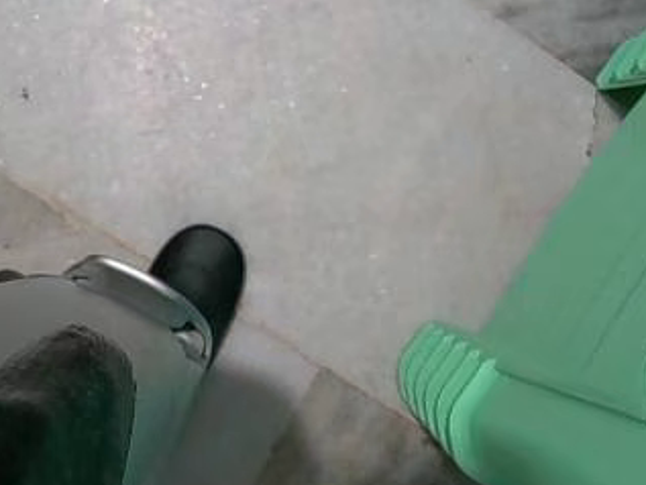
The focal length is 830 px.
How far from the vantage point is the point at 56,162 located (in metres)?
0.620

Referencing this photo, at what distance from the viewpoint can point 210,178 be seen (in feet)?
2.063

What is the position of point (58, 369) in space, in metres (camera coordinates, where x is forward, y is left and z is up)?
(0.089, 0.029, -0.014)

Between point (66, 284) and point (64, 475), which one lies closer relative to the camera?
point (64, 475)

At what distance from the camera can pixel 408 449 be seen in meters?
0.643

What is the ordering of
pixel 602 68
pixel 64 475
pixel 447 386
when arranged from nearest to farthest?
pixel 64 475, pixel 447 386, pixel 602 68

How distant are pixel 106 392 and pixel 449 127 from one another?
57.3cm

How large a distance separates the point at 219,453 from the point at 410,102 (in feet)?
1.011

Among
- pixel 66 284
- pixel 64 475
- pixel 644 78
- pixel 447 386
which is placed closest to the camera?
pixel 64 475

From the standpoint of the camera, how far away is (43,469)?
0.073 m

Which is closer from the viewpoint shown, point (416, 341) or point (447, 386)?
point (447, 386)

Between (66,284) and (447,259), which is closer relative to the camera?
(66,284)

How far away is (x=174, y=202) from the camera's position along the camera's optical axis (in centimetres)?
62.7

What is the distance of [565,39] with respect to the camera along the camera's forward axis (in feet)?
2.153

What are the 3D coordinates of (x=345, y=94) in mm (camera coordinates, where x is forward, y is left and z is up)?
(638, -17, 111)

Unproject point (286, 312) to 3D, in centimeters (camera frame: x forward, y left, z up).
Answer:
(63.4, 2.8, -5.5)

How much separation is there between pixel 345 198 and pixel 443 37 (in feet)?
0.474

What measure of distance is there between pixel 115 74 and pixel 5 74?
0.259ft

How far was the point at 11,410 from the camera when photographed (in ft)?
0.247

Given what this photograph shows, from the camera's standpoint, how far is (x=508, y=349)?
1.642 ft

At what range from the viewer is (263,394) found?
0.633 m

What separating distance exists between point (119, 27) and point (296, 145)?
0.510 ft

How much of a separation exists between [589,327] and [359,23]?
12.23 inches
